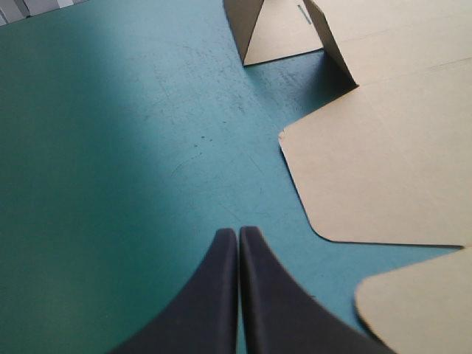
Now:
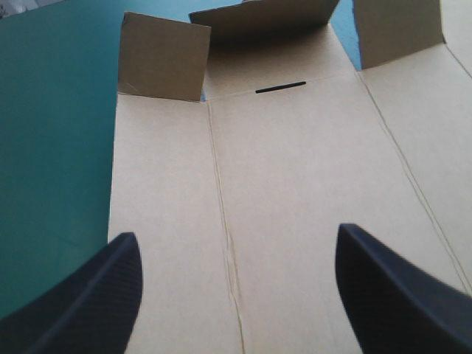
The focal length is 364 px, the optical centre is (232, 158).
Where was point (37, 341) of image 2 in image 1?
on the gripper
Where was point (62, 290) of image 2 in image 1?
on the gripper
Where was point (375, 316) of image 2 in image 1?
on the gripper
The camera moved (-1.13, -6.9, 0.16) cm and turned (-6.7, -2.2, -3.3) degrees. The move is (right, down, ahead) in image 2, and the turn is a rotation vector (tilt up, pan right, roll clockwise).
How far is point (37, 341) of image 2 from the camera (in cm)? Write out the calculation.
Match in image 1: it moves with the camera, so can't triangulate
Depth by eye ≈ 6.3 cm
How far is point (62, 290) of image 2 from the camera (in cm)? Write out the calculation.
Match in image 1: it moves with the camera, so can't triangulate
Depth by eye ≈ 8.3 cm
